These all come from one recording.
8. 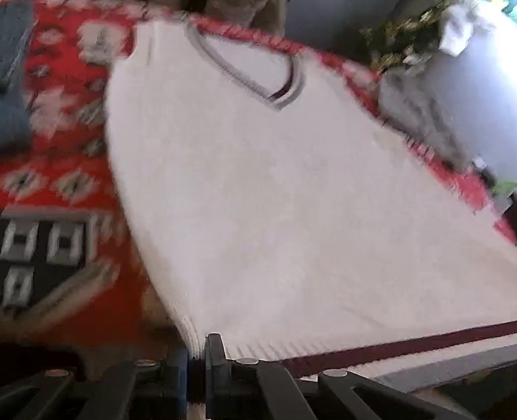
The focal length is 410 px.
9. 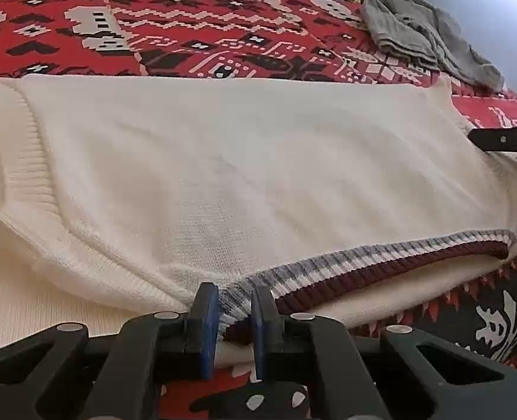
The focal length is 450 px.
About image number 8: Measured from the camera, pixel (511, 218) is 0.868 meters away.
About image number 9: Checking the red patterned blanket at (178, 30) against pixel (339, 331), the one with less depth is pixel (339, 331).
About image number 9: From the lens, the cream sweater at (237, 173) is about 0.231 meters away.
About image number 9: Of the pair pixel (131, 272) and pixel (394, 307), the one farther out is pixel (394, 307).
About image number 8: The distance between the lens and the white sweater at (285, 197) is 0.343 meters.
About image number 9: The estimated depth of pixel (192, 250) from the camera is 0.185 meters.
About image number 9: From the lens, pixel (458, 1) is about 1.241 meters away.
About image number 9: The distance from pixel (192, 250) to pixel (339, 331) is 0.101 meters.
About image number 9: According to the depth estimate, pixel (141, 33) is 0.375 meters from the camera.
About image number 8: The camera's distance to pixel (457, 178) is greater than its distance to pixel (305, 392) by 0.568 meters.
